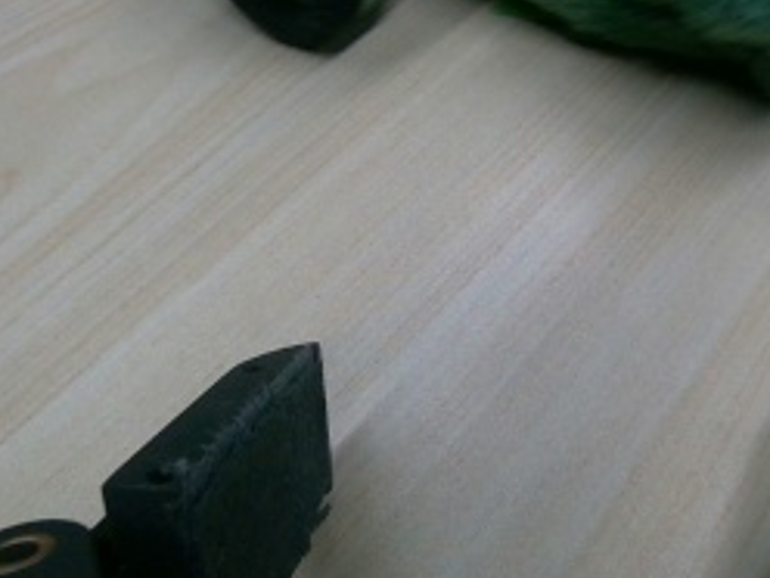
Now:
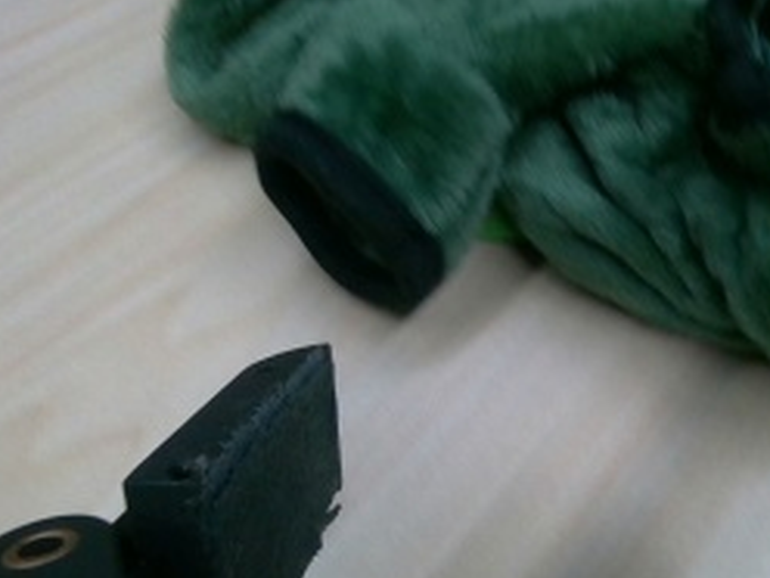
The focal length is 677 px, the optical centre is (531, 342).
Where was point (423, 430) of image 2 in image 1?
[331, 163]
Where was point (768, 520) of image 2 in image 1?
[728, 240]
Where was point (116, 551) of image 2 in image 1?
on the gripper
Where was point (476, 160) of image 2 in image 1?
out of view
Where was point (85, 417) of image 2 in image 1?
out of view
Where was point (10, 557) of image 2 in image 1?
on the gripper
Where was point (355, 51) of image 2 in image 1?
out of view
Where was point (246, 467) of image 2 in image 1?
on the gripper
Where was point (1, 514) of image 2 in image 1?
out of view
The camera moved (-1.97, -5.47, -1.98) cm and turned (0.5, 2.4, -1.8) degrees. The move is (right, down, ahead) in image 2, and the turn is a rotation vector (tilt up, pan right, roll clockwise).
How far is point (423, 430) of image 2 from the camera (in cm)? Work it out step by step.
Match in image 1: (331, 163)
Lens distortion: small
With the camera's turn undone = (331, 163) rotated by (-0.5, -2.4, 1.8) degrees = (306, 160)
Disparity in y = 160 − 430 = -270 px
Pixels from centre = 160 − 342 = -182 px
Depth = (focal length × move down − pixels from centre × move ahead) ÷ disparity = (677 × (-5.47) − (-182) × (-1.98)) ÷ (-270) = (-3703.19 − 360.36) ÷ (-270) = -4063.55 ÷ (-270) = 15.1 cm
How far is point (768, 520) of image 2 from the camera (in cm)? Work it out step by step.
Match in image 1: (728, 240)
Lens distortion: small
With the camera's turn undone = (728, 240) rotated by (-0.5, -2.4, 1.8) degrees = (700, 253)
Disparity in y = 253 − 520 = -267 px
Pixels from centre = 253 − 342 = -89 px
Depth = (focal length × move down − pixels from centre × move ahead) ÷ disparity = (677 × (-5.47) − (-89) × (-1.98)) ÷ (-267) = (-3703.19 − 176.22) ÷ (-267) = -3879.41 ÷ (-267) = 14.5 cm
